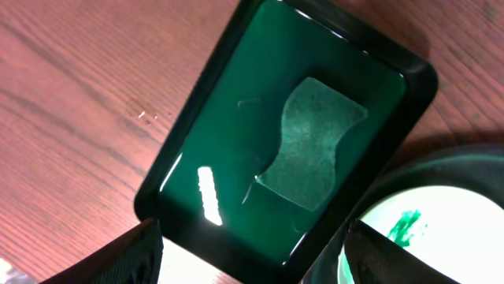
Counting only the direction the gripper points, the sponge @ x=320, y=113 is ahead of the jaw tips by 16.1cm.
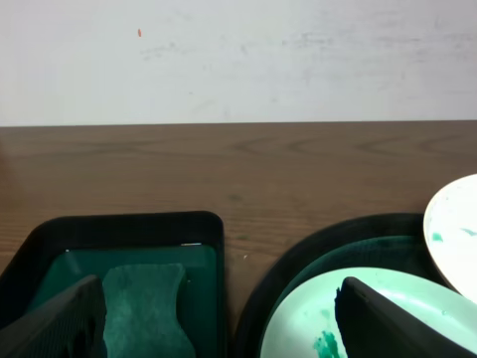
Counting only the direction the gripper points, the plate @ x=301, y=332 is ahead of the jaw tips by 9.9cm.
